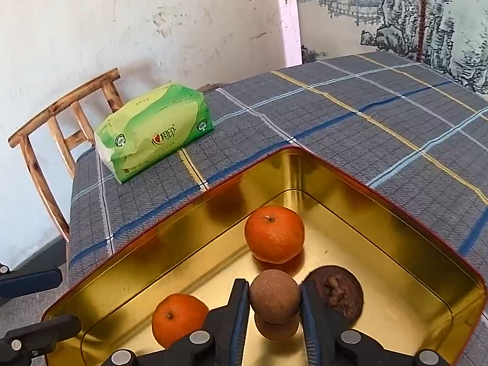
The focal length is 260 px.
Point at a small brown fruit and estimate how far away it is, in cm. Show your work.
Location: (274, 291)
Endpoints: (255, 277), (294, 316)
Apparent size = sqrt((294 - 255)^2 + (316 - 277)^2) = 55 px
Physical size ≈ 2.4 cm
Distance = focal length * physical size / apparent size = 260 * 2.4 / 55 = 11.3 cm
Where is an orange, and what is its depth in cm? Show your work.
Location: (274, 229)
Endpoints: (244, 234), (304, 234)
Apparent size = 304 - 244 = 60 px
Physical size ≈ 4.0 cm
Distance = focal length * physical size / apparent size = 260 * 4.0 / 60 = 17.3 cm
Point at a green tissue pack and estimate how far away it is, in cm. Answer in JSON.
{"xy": [170, 116], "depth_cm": 26.1}
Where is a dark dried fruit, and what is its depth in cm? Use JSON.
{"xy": [338, 287], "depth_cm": 14.5}
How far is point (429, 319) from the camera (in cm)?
14.8
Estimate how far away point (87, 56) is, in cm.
55.7
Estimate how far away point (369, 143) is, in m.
0.271
